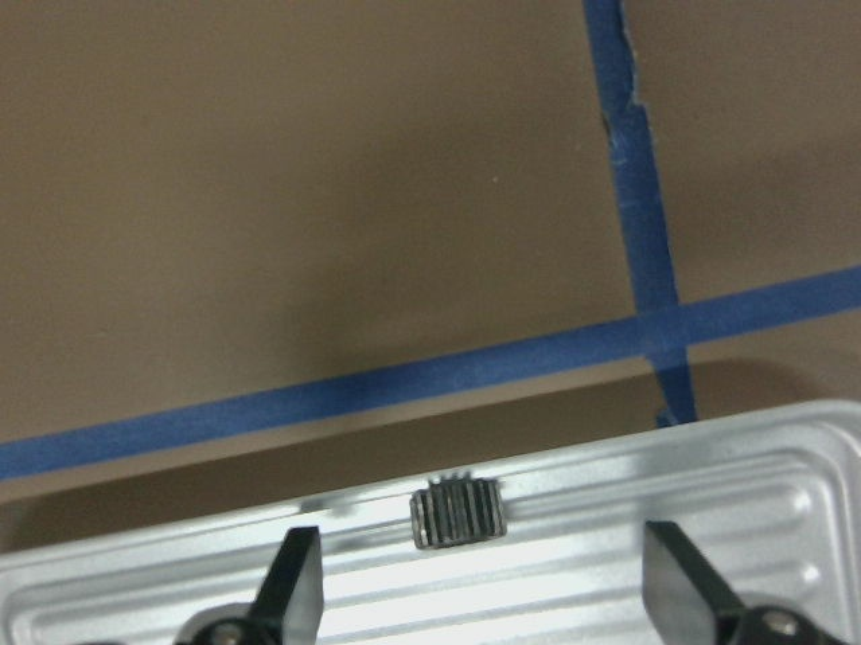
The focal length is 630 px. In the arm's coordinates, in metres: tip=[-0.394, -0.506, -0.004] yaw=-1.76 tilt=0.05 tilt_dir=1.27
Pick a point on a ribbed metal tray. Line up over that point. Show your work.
Ribbed metal tray: pixel (760, 484)
Where the gripper would land: (479, 546)
Offset right in the image ≈ 0.068 m
Offset up in the image ≈ 0.017 m
Image right, in the arm's axes = (cos(yaw), sin(yaw)) = (cos(-1.76), sin(-1.76)) = (-0.188, -0.982)
Image up, in the arm's axes = (-sin(yaw), cos(yaw)) = (0.982, -0.188)
Move = offset right * image right + offset up * image up = 0.068 * (-0.188, -0.982) + 0.017 * (0.982, -0.188) = (0.004, -0.070) m
Target = tip + move = (-0.394, -0.506) + (0.004, -0.070) = (-0.390, -0.576) m
Length of the move = sqrt(0.004^2 + (-0.070)^2) = 0.070 m
Already lined up (within 0.02 m)? 0.070 >= 0.02, so no
